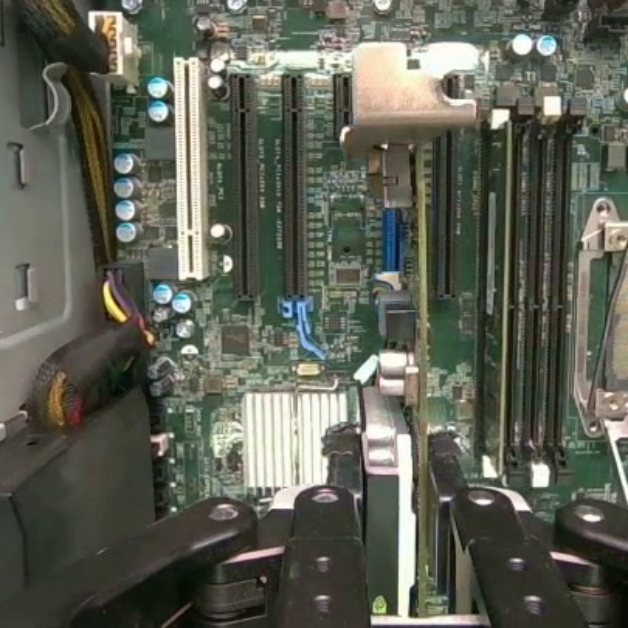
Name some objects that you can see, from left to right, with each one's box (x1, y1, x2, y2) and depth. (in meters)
black cable bundle: [25, 319, 149, 428]; 0.189 m
blue capacitor: [113, 152, 140, 175]; 0.242 m
blue capacitor: [113, 177, 141, 198]; 0.243 m
blue capacitor: [116, 222, 141, 243]; 0.244 m
blue capacitor: [146, 78, 172, 101]; 0.239 m
blue capacitor: [152, 282, 175, 305]; 0.247 m
blue capacitor: [171, 292, 194, 315]; 0.247 m
white PCI slot: [174, 57, 209, 281]; 0.235 m
black PCIe slot: [229, 74, 259, 301]; 0.243 m
black PCIe slot: [282, 74, 307, 299]; 0.245 m
black PCIe slot: [332, 74, 352, 138]; 0.240 m
black PCIe slot: [431, 74, 464, 299]; 0.246 m
black memory slot: [474, 121, 496, 453]; 0.255 m
black memory slot: [516, 122, 546, 454]; 0.252 m
blue capacitor: [535, 34, 558, 57]; 0.243 m

